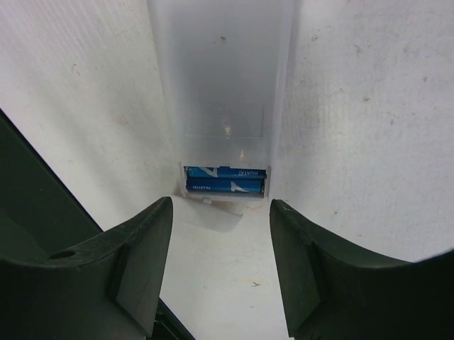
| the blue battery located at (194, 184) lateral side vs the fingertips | left |
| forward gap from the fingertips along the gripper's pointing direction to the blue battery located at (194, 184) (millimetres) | 16 |
